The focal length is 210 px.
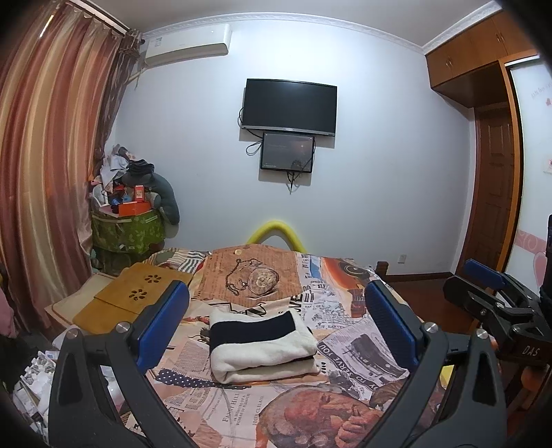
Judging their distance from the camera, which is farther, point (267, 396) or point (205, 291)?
point (205, 291)

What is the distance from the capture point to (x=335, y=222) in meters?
1.746

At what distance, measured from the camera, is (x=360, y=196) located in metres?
1.693

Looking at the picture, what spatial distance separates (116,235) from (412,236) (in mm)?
2614

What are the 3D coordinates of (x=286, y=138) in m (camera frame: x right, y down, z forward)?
(0.076, -0.636, 1.515)

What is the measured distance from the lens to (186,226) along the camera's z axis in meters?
1.750

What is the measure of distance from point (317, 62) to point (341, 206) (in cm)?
129.1

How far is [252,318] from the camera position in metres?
0.532

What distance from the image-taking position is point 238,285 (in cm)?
81.0

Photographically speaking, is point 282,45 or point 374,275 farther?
point 282,45

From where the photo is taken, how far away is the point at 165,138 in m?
1.570

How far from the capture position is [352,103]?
150.7 cm

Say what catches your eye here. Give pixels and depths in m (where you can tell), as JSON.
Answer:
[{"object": "bed", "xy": [345, 348], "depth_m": 0.440}, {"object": "wall-mounted television", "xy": [289, 106], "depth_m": 1.462}, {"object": "air conditioner", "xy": [188, 44]}, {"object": "wooden wardrobe", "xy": [483, 59]}]

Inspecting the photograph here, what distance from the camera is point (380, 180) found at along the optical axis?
5.444 feet

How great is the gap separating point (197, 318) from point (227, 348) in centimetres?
25.1

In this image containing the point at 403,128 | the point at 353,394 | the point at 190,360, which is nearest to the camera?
the point at 353,394

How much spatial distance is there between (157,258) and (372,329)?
1.083 meters

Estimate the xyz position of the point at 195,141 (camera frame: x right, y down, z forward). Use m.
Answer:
(-0.673, -0.679, 1.585)
